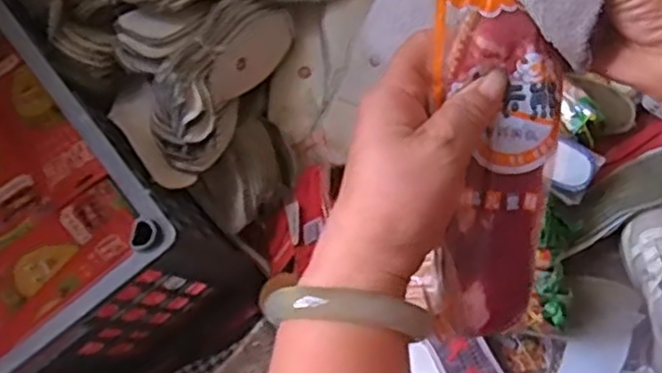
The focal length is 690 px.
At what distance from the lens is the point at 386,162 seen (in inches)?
12.17

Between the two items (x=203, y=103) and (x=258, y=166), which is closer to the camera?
(x=203, y=103)

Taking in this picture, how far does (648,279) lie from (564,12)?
1.587 ft

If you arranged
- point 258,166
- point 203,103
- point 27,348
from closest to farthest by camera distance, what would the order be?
1. point 27,348
2. point 203,103
3. point 258,166

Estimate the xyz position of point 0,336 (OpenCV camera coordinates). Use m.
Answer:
(-0.339, 0.158, 0.857)

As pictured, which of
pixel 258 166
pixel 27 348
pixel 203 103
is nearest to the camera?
pixel 27 348

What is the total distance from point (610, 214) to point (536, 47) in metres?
0.499

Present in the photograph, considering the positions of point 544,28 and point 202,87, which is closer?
point 544,28

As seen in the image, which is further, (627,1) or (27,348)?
(27,348)

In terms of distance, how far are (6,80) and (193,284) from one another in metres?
0.348

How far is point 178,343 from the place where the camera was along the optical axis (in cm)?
82.5

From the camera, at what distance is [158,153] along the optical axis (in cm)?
76.1

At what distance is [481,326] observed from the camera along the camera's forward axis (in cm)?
35.1

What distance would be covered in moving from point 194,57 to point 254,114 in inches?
4.99

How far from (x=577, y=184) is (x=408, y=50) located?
0.470m

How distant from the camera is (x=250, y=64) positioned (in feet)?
2.678

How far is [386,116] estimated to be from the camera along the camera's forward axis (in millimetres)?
316

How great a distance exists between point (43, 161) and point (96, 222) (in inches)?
3.81

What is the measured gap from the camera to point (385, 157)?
310 mm

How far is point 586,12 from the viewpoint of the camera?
1.005 feet

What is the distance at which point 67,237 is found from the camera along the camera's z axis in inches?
33.93

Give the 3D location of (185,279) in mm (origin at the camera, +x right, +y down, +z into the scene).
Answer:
(-135, 91, 742)

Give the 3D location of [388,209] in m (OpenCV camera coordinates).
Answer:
(0.027, 0.010, 0.303)
